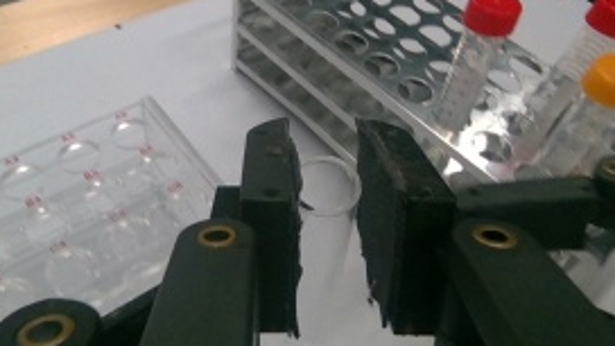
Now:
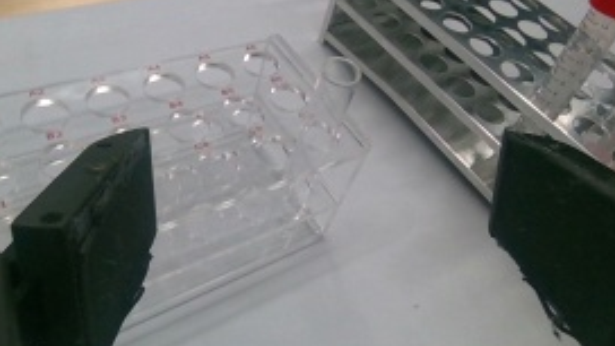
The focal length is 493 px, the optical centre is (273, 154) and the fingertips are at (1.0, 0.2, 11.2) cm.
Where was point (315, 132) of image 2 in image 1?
[186, 201]
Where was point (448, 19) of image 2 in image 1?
[344, 38]
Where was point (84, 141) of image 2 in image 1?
out of view
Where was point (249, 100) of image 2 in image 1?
[116, 179]
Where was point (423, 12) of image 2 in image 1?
[315, 36]
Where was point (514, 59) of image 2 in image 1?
[411, 76]
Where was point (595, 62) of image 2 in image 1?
[488, 72]
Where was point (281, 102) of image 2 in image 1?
[150, 176]
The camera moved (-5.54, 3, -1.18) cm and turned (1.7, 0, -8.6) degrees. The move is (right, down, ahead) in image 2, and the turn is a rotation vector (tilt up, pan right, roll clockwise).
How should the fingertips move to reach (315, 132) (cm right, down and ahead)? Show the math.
In image 1: (186, 201)
Lens distortion: small
With the camera's turn undone = (186, 201) rotated by (-1.7, 0, 8.6) degrees = (179, 202)
Shift in x = 179 - 315 = -136 px
Pixels from centre = 179 - 273 = -94 px
Depth = (focal length * move right - pixels from centre * move ahead) / shift = (493 * (-5.54) - (-94) * (-1.18)) / (-136) = (-2731.22 - 110.92) / (-136) = -2842.14 / (-136) = 20.9 cm
Right of the camera = (x - centre x) * depth / focal length = (315 - 273) * 20.9 / 493 = 1.8 cm
Down from the camera = (y - centre y) * depth / focal length = (132 - 154) * 20.9 / 493 = -0.9 cm
From the fingertips = (right, down, depth) - fingertips = (1.8, -0.9, 20.9) - (1.0, 0.2, 11.2) = (0.8, -1.1, 9.7) cm
Would the fingertips close on that exact spot? no
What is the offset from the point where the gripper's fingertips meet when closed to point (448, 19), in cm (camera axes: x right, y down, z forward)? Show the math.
In image 1: (344, 38)
Lens distortion: small
With the camera's turn undone = (344, 38) rotated by (-1.7, 0, 8.6) degrees = (359, 65)
Shift in x = 359 - 448 = -89 px
Pixels from centre = 359 - 273 = 86 px
Depth = (focal length * move right - pixels from centre * move ahead) / shift = (493 * (-5.54) - 86 * (-1.18)) / (-89) = (-2731.22 - (-101.48)) / (-89) = -2629.74 / (-89) = 29.5 cm
Right of the camera = (x - centre x) * depth / focal length = (448 - 273) * 29.5 / 493 = 10.5 cm
Down from the camera = (y - centre y) * depth / focal length = (19 - 154) * 29.5 / 493 = -8.1 cm
From the fingertips = (right, down, depth) - fingertips = (10.5, -8.1, 29.5) - (1.0, 0.2, 11.2) = (9.5, -8.3, 18.3) cm
Would the fingertips close on that exact spot? no
